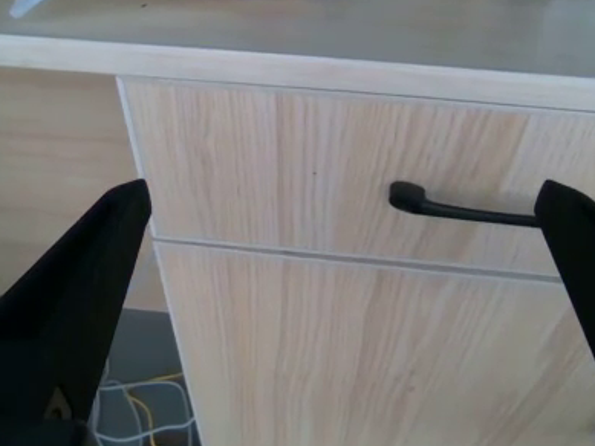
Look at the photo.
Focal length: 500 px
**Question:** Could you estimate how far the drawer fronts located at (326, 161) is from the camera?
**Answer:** The distance from the camera to the drawer fronts located at (326, 161) is 30.7 centimeters.

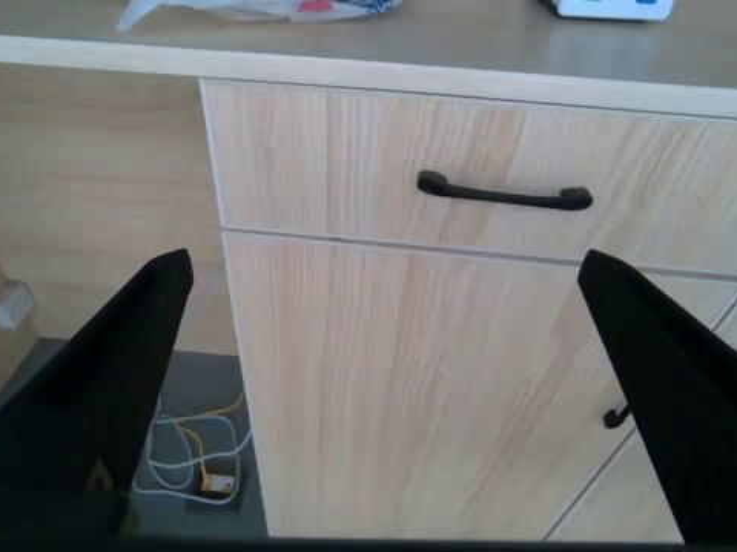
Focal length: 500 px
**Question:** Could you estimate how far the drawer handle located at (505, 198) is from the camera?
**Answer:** The distance from the camera to the drawer handle located at (505, 198) is 38.0 centimeters.

